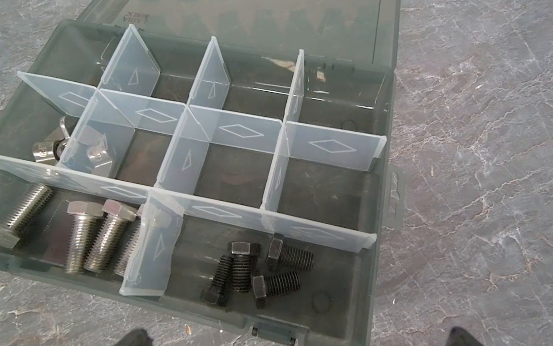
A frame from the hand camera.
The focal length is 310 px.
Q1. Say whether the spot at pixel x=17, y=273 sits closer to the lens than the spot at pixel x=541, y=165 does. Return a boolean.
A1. True

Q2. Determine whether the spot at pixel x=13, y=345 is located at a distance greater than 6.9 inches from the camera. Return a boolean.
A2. True

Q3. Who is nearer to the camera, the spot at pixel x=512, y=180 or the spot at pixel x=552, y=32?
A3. Of the spot at pixel x=512, y=180 and the spot at pixel x=552, y=32, the shallower in depth is the spot at pixel x=512, y=180.

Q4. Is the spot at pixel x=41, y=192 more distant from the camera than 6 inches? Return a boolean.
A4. True

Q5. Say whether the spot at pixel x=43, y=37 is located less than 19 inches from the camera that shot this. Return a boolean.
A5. True

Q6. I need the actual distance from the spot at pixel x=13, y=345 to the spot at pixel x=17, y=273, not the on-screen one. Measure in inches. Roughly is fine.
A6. Measured point to point, the spot at pixel x=13, y=345 and the spot at pixel x=17, y=273 are 3 inches apart.

